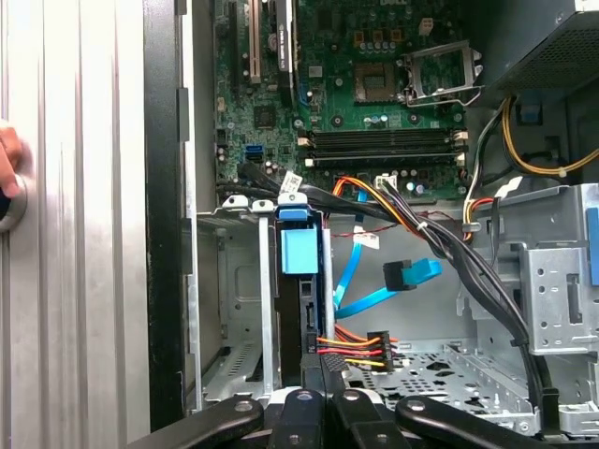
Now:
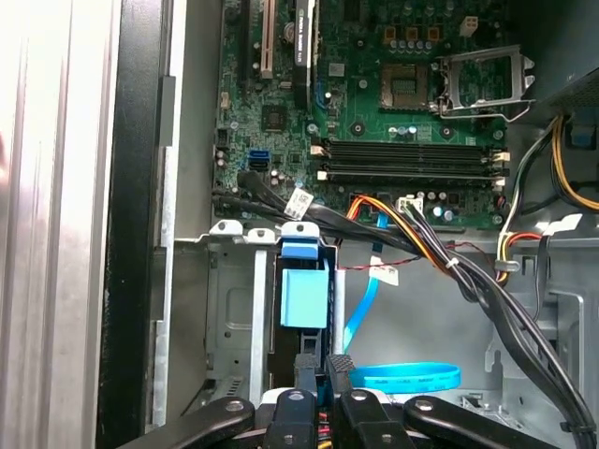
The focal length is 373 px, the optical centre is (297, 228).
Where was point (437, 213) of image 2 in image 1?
[410, 188]
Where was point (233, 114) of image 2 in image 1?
[229, 116]
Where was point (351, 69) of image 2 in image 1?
[328, 70]
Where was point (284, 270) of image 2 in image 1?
[282, 231]
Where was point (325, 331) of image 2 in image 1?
[317, 276]
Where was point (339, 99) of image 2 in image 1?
[319, 97]
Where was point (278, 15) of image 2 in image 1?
[262, 28]
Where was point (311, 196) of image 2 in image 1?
[300, 178]
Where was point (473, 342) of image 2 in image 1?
[450, 298]
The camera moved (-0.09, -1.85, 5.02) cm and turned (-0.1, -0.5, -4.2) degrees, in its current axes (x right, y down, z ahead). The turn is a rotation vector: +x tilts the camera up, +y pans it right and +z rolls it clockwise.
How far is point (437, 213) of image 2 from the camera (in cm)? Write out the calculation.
Same point in image 1: (410, 188)
Lens distortion: small
Without the rotation = (410, 188) rotated by (0.1, 0.5, 4.2) degrees = (416, 196)
Parallax in x = 416 − 437 = -21 px
Pixels from centre = 416 − 297 = 119 px
Depth = (focal length × move right − pixels from centre × move ahead) ÷ parallax = (373 × (-0.09) − 119 × 5.02) ÷ (-21) = (-33.57 − 597.38) ÷ (-21) = -630.95 ÷ (-21) = 30.0 cm
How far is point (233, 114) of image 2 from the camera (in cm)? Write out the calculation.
Same point in image 1: (229, 116)
Lens distortion: small
Without the rotation = (229, 116) rotated by (0.1, 0.5, 4.2) degrees = (241, 111)
Parallax in x = 241 − 233 = 8 px, too small to triangulate
Depth by eye ≈ 31.8 cm
